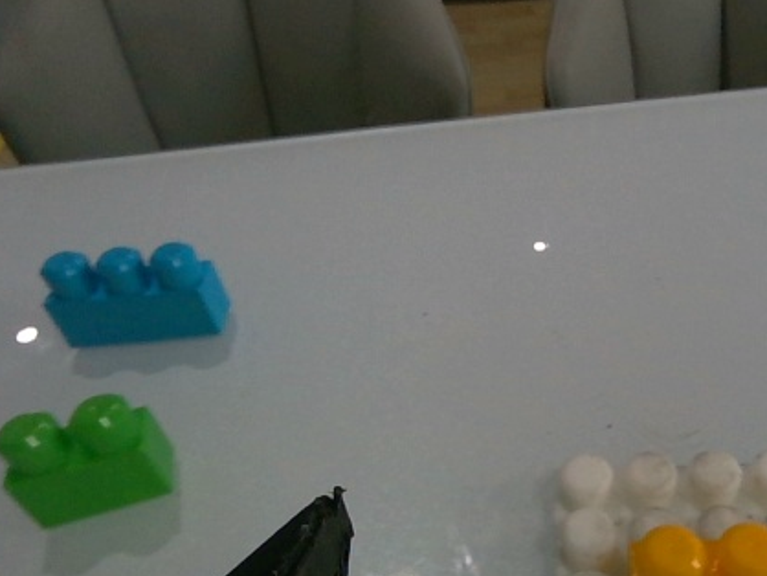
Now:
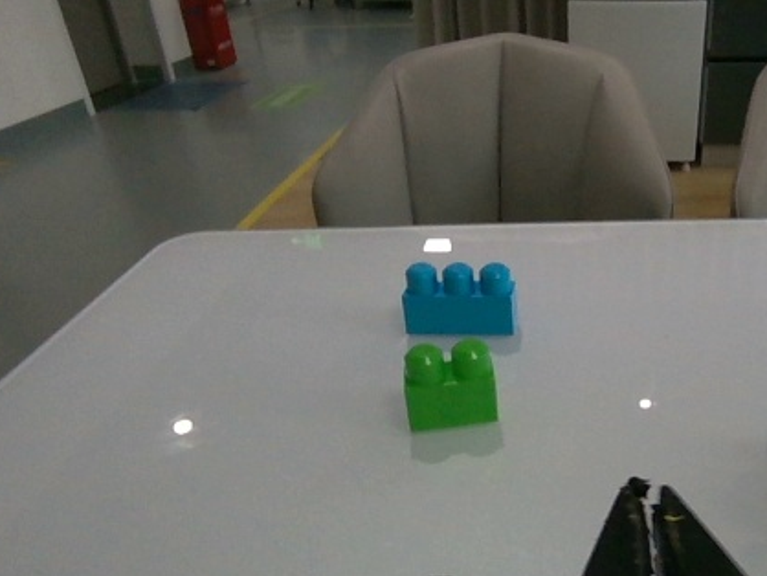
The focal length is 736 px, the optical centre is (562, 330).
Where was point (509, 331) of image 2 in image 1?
[212, 329]
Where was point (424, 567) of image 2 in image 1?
out of view
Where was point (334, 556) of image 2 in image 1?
out of view
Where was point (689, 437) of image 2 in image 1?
[434, 483]
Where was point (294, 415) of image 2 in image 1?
out of view
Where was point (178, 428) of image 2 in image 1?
out of view
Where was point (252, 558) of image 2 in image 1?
out of view
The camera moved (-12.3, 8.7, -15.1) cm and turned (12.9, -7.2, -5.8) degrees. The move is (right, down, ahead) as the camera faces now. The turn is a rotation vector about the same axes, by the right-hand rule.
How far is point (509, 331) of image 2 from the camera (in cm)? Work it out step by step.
In image 1: (212, 329)
Lens distortion: small
Without the rotation = (212, 329) rotated by (-12.9, 7.2, 5.8) degrees = (308, 463)
Parallax in x = 308 - 509 = -201 px
Pixels from centre = 308 - 562 = -254 px
Depth = (focal length × move right - pixels from centre × move ahead) / parallax = (736 × (-12.3) - (-254) × (-15.1)) / (-201) = (-9052.8 - 3835.4) / (-201) = -12888.2 / (-201) = 64.1 cm
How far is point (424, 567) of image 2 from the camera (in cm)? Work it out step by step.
In image 1: out of view, so can't triangulate
Estimated depth ≈ 42.0 cm
